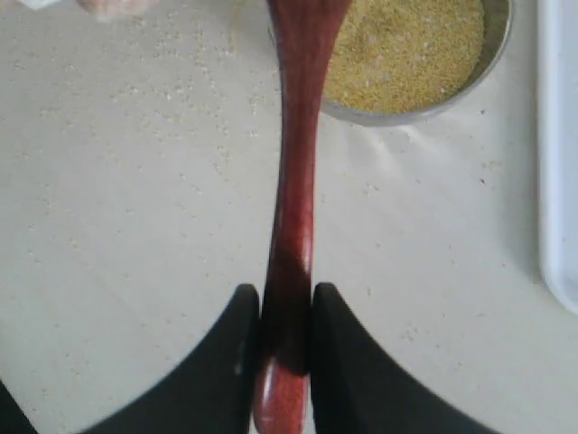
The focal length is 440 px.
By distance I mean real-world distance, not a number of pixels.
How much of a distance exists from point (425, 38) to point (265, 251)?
0.166 metres

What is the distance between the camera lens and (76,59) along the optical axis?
31.7 centimetres

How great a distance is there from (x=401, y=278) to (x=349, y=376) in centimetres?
22.5

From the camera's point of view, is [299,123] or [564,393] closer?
[299,123]

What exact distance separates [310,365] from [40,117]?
0.286 metres

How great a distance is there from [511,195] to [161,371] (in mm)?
254

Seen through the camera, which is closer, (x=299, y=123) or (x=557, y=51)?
(x=299, y=123)

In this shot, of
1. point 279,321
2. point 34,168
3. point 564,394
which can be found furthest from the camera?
point 34,168

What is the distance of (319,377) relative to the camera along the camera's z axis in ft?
0.314

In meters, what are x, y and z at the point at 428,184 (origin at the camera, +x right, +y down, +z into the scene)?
(0.095, -0.009, 0.299)

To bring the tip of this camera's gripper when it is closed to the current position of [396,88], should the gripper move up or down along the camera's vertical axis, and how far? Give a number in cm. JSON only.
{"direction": "up", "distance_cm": 9.7}

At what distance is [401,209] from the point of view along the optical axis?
29.7 cm

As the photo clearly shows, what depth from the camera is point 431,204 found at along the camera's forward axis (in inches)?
11.70

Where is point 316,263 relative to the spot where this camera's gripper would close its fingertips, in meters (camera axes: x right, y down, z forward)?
(0.020, 0.011, 0.172)

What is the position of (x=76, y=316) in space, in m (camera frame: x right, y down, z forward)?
(-0.135, 0.076, 0.289)

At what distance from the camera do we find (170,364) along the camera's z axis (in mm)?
283

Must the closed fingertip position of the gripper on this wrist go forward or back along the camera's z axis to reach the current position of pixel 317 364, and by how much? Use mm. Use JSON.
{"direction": "back", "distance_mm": 22}

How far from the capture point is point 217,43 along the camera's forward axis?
0.317 metres

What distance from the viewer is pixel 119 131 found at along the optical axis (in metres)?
0.308

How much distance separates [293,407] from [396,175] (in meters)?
0.218

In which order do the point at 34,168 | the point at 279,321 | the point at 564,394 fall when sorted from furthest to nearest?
the point at 34,168, the point at 564,394, the point at 279,321

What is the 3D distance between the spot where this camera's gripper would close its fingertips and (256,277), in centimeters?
17.3

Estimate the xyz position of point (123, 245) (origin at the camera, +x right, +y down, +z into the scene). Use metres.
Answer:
(-0.108, 0.031, 0.295)

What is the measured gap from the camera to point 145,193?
301mm

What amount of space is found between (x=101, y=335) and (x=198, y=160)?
0.129 m

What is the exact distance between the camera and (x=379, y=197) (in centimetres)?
29.8
